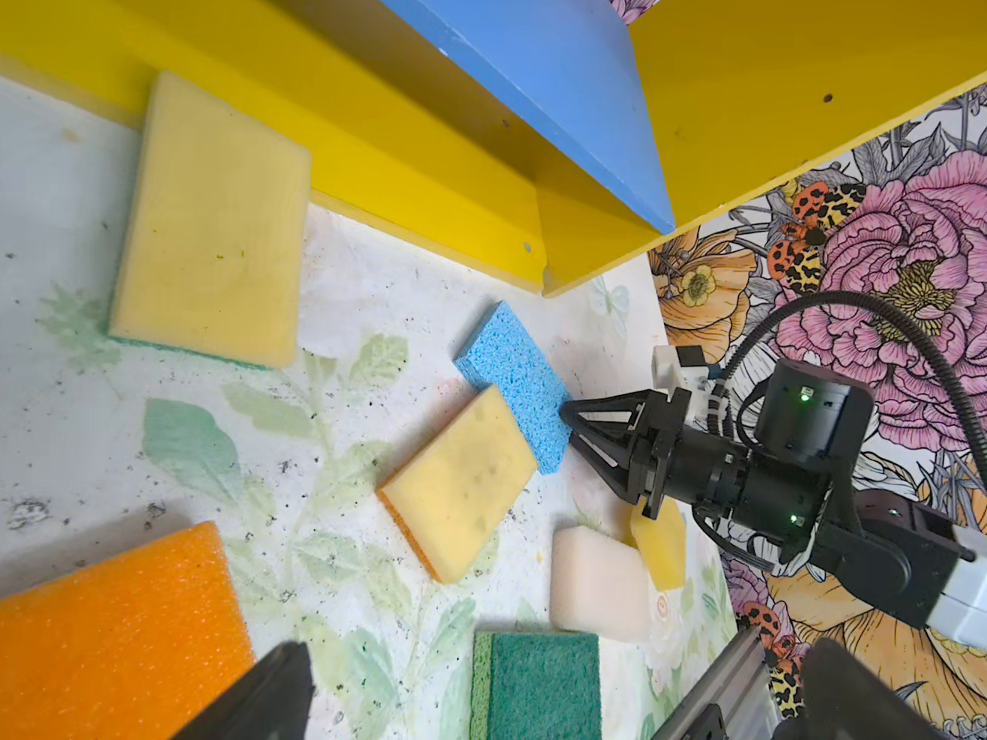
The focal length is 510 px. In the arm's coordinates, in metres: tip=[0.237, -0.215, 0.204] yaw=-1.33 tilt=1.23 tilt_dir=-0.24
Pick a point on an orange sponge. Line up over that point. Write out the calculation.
Orange sponge: pixel (16, 705)
Going straight down, the gripper lands at: (179, 689)
Offset right in the picture ≈ -0.042 m
Offset up in the picture ≈ -0.005 m
Picture right, in the arm's axes = (cos(yaw), sin(yaw)) = (cos(-1.33), sin(-1.33)) = (0.238, -0.971)
Picture up, in the arm's axes = (-sin(yaw), cos(yaw)) = (0.971, 0.238)
Move = offset right × picture right + offset up × picture up = -0.042 × (0.238, -0.971) + (-0.005) × (0.971, 0.238) = (-0.015, 0.040) m
New position = tip + move = (0.237, -0.215) + (-0.015, 0.040) = (0.222, -0.175) m
Distance to move = √((-0.015)² + 0.040²) = 0.043 m
Lined up already (within 0.02 m)? 0.043 ≥ 0.02, so no
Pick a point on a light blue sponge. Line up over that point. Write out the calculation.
Light blue sponge: pixel (500, 358)
Going straight down, the gripper lands at: (179, 689)
Offset right in the picture ≈ 0.154 m
Offset up in the picture ≈ 0.213 m
Picture right, in the arm's axes = (cos(yaw), sin(yaw)) = (cos(-1.33), sin(-1.33)) = (0.238, -0.971)
Picture up, in the arm's axes = (-sin(yaw), cos(yaw)) = (0.971, 0.238)
Move = offset right × picture right + offset up × picture up = 0.154 × (0.238, -0.971) + 0.213 × (0.971, 0.238) = (0.243, -0.099) m
New position = tip + move = (0.237, -0.215) + (0.243, -0.099) = (0.480, -0.314) m
Distance to move = √(0.243² + (-0.099)²) = 0.262 m
Lined up already (within 0.02 m)? 0.262 ≥ 0.02, so no
